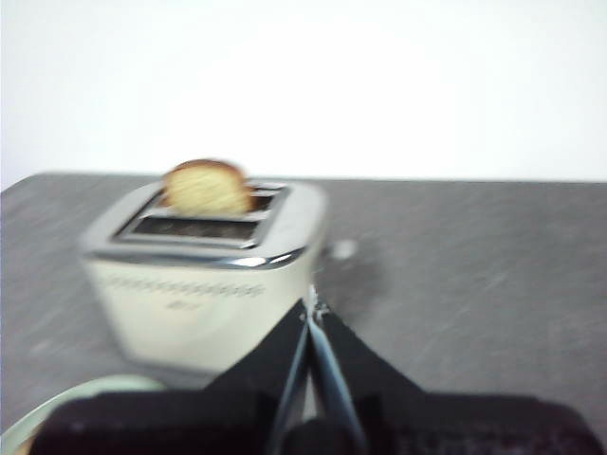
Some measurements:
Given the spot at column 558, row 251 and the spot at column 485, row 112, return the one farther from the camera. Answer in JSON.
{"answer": "spot at column 485, row 112"}
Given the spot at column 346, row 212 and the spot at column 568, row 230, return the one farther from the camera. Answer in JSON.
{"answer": "spot at column 346, row 212"}
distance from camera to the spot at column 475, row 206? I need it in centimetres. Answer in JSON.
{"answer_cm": 73.8}
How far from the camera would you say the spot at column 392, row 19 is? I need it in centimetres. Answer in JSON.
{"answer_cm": 68.3}
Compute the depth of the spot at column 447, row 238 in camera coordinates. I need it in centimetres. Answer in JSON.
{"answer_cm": 67.2}
